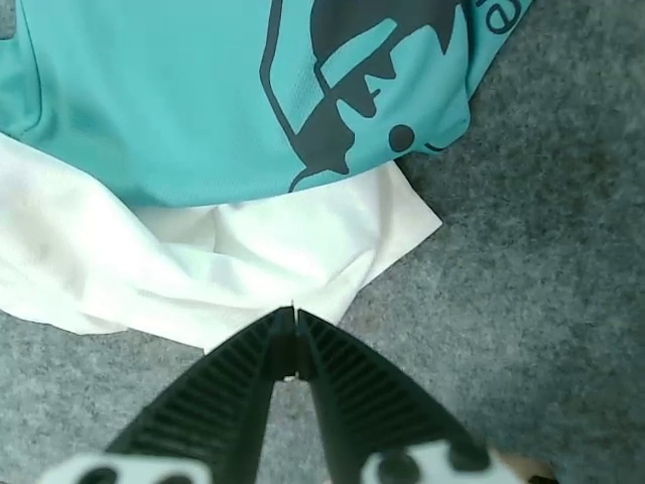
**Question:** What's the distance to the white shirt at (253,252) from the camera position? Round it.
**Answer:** Around 7 in

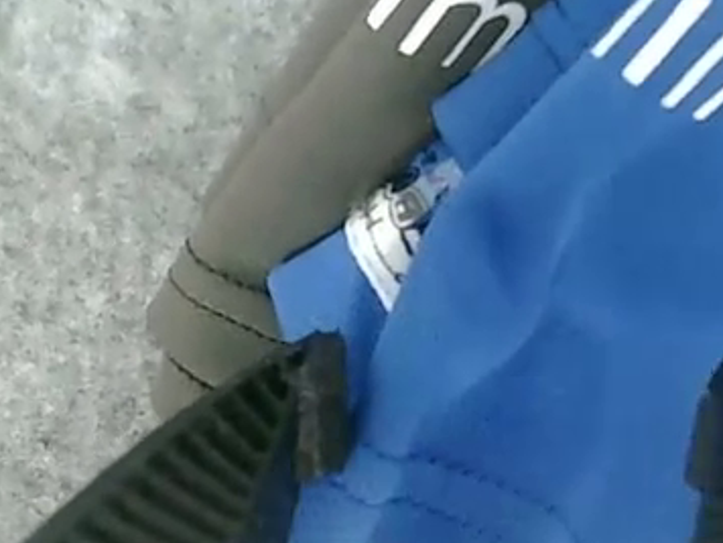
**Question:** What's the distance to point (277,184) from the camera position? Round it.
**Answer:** Around 5 in

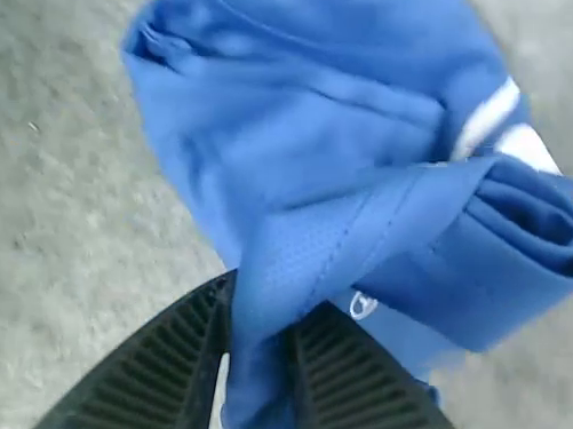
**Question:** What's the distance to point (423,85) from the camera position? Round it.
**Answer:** Around 7 in

